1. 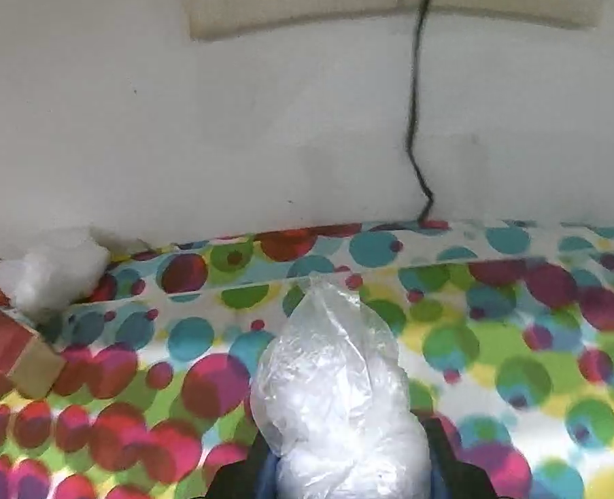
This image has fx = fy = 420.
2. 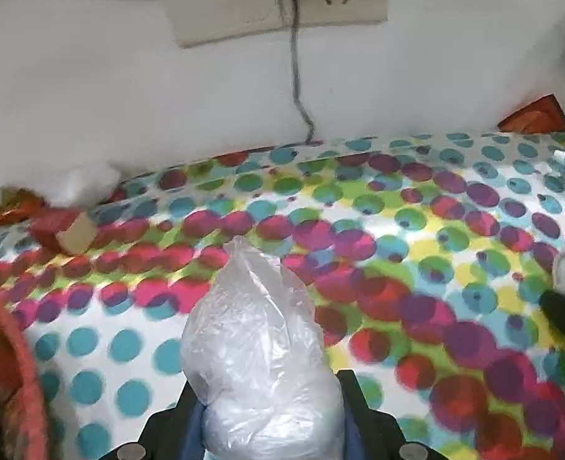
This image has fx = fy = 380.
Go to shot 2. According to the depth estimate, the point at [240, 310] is 10.6 cm from the camera.
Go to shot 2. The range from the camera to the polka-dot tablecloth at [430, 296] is 22.2 cm.
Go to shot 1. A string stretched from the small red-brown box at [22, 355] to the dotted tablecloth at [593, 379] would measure 26.5 cm.
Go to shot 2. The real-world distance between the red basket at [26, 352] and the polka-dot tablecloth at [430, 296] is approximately 24.7 cm.
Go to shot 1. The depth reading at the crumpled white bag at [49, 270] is 20.5 cm.
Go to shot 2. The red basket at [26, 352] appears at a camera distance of 18.0 cm.
